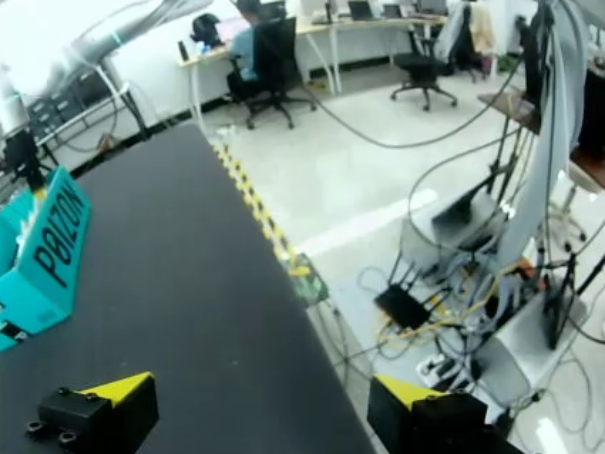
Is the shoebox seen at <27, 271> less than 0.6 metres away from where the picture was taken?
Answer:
Yep.
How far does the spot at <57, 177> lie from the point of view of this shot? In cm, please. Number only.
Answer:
55
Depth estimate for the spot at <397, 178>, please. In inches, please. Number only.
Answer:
72
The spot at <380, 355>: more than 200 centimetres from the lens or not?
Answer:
Nope.
